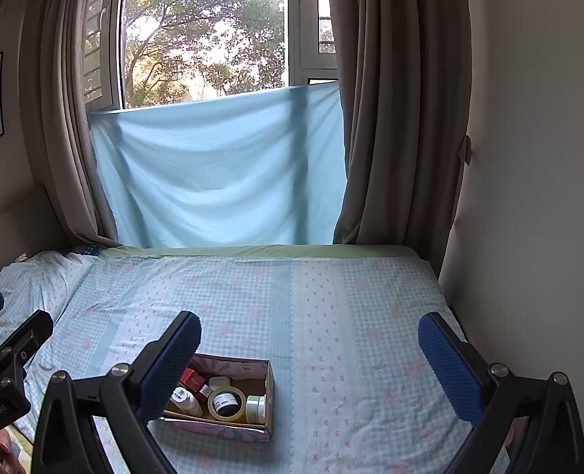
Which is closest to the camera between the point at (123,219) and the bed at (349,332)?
The bed at (349,332).

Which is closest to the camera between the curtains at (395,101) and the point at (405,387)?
The point at (405,387).

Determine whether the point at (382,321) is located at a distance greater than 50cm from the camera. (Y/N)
Y.

